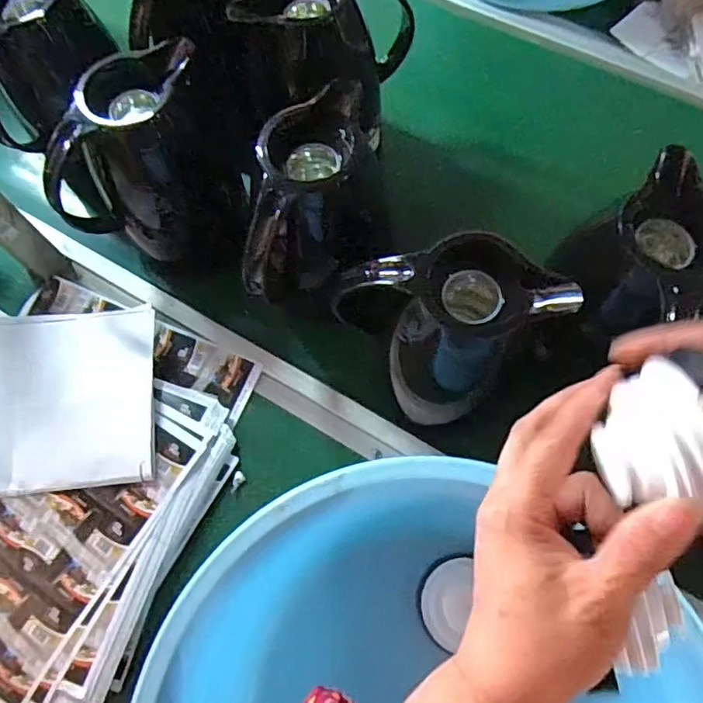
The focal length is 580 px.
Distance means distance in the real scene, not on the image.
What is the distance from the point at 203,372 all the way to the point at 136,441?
95mm

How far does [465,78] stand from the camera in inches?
27.47

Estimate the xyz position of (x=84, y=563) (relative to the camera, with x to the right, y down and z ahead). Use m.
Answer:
(-0.226, 0.180, 0.489)

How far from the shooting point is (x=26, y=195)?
24.00 inches

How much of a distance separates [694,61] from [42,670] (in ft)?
2.96

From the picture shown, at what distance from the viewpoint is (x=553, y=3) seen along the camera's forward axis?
70.5cm

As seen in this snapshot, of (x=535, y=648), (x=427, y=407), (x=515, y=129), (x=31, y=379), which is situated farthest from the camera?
(x=515, y=129)

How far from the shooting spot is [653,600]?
0.27m

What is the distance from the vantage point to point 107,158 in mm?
480

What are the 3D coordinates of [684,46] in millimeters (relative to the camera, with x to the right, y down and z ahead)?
(393, -359, 679)

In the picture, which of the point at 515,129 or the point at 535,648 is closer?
the point at 535,648

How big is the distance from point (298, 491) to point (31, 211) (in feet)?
1.50

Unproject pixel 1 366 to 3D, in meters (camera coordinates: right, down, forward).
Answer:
(-0.332, 0.014, 0.546)

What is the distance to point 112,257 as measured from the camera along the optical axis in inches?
24.43

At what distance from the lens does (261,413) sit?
55.6 centimetres

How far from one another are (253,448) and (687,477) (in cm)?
39.9

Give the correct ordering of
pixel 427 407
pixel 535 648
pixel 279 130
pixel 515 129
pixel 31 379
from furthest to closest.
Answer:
pixel 515 129 > pixel 31 379 > pixel 427 407 > pixel 279 130 > pixel 535 648

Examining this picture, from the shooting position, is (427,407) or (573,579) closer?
(573,579)

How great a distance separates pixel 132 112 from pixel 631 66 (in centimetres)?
56.0

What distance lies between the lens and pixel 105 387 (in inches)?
20.92

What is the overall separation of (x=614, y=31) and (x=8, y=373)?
77.7 cm

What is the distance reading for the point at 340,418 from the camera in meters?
0.55
